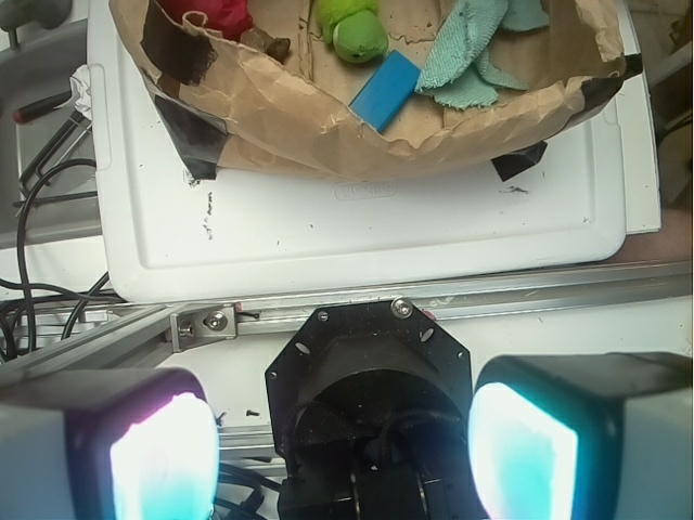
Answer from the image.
**Which of the two, pixel (679,219) or pixel (43,93), is further from the camera?**
Pixel (43,93).

**Is the gap between the camera and pixel (611,283) smaller than 15 centimeters? Return a boolean.**
False

**How far does pixel (611,283) sit from pixel (577,239)?**
About 4.9 centimeters.

**what depth is pixel (577,239) at**
About 28.7 centimeters.

**What's nearer the camera in this picture, pixel (225,65) or pixel (286,238)?**
Pixel (225,65).

**what depth is pixel (549,98) at**
About 15.7 centimeters.

